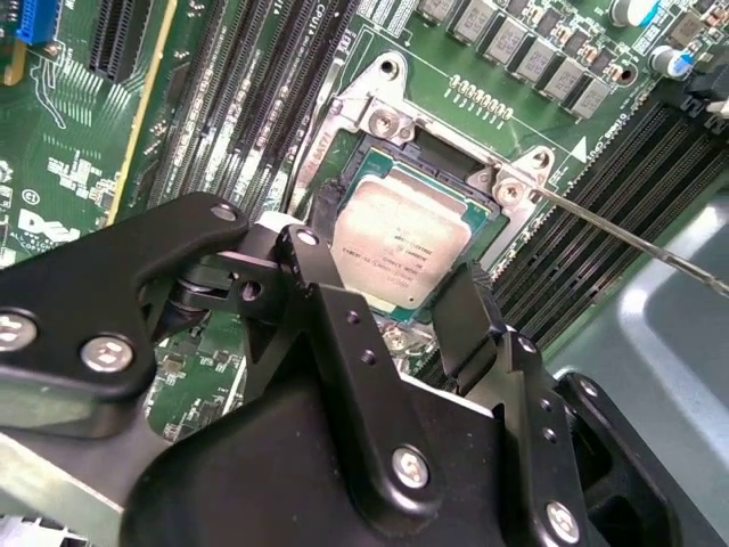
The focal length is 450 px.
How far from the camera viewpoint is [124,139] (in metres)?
0.135

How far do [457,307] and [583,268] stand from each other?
0.054m

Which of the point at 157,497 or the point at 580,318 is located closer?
the point at 157,497

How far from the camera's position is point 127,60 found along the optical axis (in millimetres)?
118

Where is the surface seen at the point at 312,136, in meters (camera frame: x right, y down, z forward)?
(-0.015, -0.040, 0.135)

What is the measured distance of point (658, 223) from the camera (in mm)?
154

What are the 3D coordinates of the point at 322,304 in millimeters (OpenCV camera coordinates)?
(-8, 7, 88)

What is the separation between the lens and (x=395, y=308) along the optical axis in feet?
0.545

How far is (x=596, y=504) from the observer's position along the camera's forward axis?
0.094 m

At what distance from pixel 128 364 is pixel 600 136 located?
5.63 inches

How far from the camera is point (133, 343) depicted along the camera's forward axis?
6.5 centimetres

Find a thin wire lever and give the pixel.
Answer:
[615, 231]

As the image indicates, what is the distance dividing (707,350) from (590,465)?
0.237 feet

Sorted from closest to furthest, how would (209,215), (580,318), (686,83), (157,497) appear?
1. (157,497)
2. (209,215)
3. (686,83)
4. (580,318)

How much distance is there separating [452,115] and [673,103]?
61mm

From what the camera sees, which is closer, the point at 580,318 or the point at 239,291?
the point at 239,291

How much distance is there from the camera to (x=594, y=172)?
14.6cm

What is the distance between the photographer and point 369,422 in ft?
0.219

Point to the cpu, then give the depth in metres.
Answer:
(399, 234), 0.147 metres
